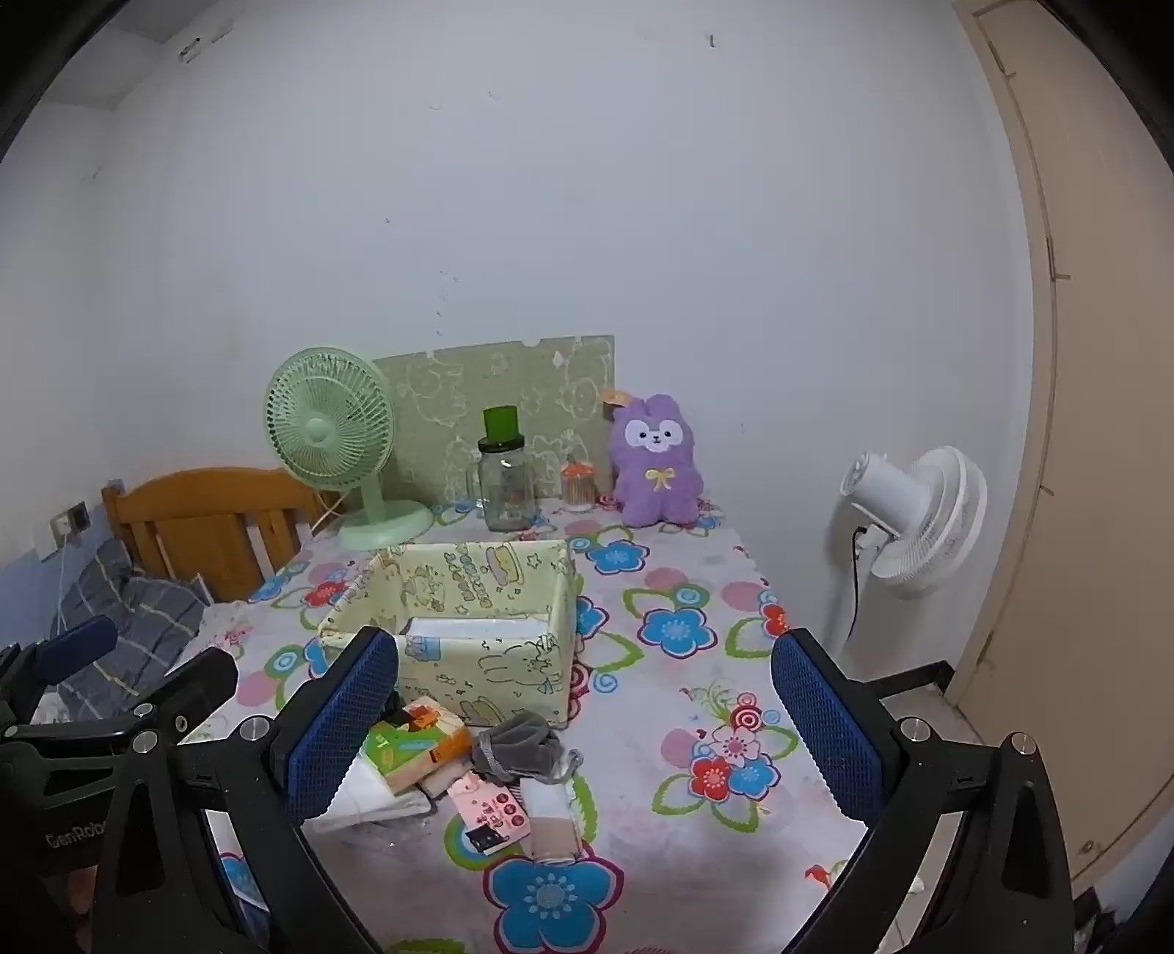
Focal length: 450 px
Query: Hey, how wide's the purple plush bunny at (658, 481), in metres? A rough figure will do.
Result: approximately 0.12m
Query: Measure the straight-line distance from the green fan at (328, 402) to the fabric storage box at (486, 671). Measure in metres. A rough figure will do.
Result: approximately 0.44m
